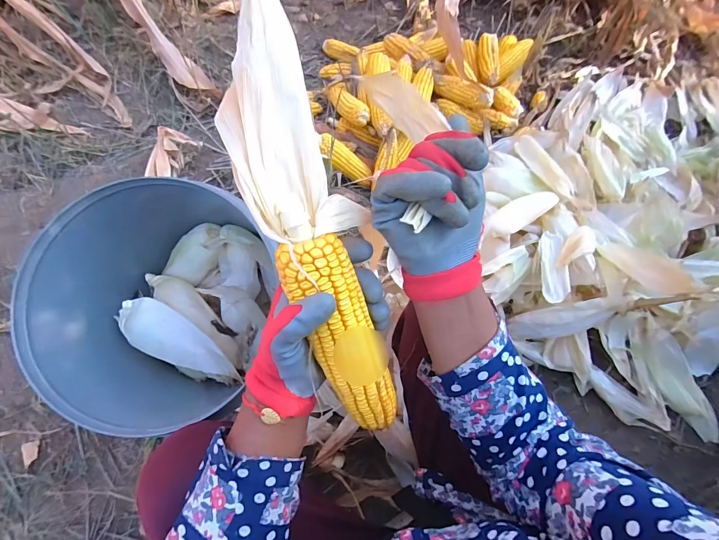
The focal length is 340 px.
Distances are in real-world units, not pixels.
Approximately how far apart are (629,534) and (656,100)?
129.4cm

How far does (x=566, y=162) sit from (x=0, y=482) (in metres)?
1.401

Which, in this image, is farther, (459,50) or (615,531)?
(459,50)

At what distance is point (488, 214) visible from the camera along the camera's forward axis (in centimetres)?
74.7

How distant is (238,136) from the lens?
244 millimetres

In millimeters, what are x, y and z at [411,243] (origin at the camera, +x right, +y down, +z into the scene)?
(39, -20, 256)

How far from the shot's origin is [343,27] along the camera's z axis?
1.113 m

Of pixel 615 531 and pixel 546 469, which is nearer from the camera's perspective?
pixel 615 531

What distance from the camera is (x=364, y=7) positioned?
113.9 centimetres

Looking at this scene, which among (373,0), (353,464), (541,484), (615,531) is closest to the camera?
(615,531)

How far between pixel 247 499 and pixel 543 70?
1.369 meters

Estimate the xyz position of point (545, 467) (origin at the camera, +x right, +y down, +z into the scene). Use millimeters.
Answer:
(151, 161, 278)

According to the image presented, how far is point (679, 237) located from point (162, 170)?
1208 millimetres

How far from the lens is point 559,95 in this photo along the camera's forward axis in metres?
1.071

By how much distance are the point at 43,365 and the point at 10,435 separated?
1.616 ft

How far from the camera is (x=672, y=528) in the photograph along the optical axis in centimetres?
19.9

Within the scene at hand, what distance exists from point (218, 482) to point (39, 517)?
701mm

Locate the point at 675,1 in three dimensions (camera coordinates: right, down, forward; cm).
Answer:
(110.1, -93.5, 119.1)

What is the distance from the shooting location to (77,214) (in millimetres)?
429

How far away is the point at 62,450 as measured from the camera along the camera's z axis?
692mm

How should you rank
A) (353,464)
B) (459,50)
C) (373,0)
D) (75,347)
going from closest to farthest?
(75,347), (353,464), (459,50), (373,0)

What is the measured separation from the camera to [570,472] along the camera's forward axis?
262 mm

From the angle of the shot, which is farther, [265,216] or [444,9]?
[444,9]
